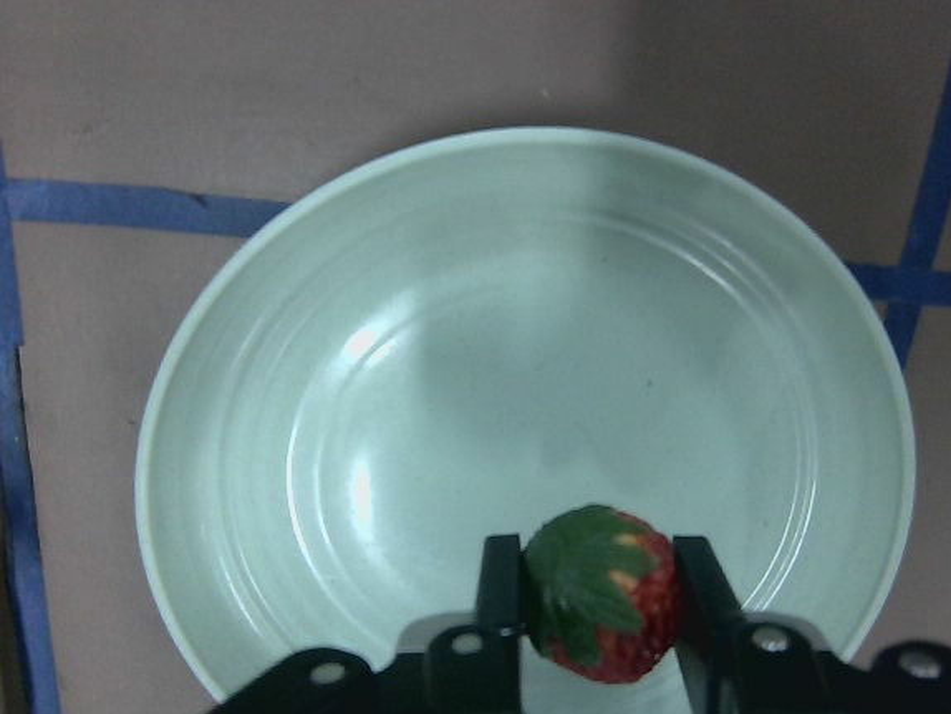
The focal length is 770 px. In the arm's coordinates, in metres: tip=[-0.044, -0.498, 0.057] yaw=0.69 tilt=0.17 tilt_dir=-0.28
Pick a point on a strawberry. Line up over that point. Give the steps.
Strawberry: at (602, 600)
Spot straight below the gripper: (599, 582)
Gap right in the picture ≈ -0.003 m
Gap up in the picture ≈ 0.013 m (measured in the arm's xy plane; from this camera angle, the point appears below the landing spot)
Picture right, in the arm's axes = (cos(yaw), sin(yaw)) = (cos(0.69), sin(0.69)) = (0.771, 0.637)
Picture up, in the arm's axes = (-sin(yaw), cos(yaw)) = (-0.637, 0.771)
Move = gap right × picture right + gap up × picture up = -0.003 × (0.771, 0.637) + 0.013 × (-0.637, 0.771) = (-0.011, 0.008) m
Target = tip + move = (-0.044, -0.498) + (-0.011, 0.008) = (-0.055, -0.490) m
Distance to move = √((-0.011)² + 0.008²) = 0.014 m
Lined up to begin with (within 0.02 m)? 0.014 < 0.02, so yes
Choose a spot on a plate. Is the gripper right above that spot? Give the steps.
Plate: at (502, 330)
Spot straight below the gripper: (599, 582)
Gap right in the picture ≈ -0.017 m
Gap up in the picture ≈ 0.040 m
Picture right, in the arm's axes = (cos(yaw), sin(yaw)) = (cos(0.69), sin(0.69)) = (0.771, 0.637)
Picture up, in the arm's axes = (-sin(yaw), cos(yaw)) = (-0.637, 0.771)
Move = gap right × picture right + gap up × picture up = -0.017 × (0.771, 0.637) + 0.040 × (-0.637, 0.771) = (-0.039, 0.020) m
Target = tip + move = (-0.044, -0.498) + (-0.039, 0.020) = (-0.083, -0.478) m
Distance to move = √((-0.039)² + 0.020²) = 0.044 m
Lined up (within 0.02 m)? 0.044 ≥ 0.02, so no
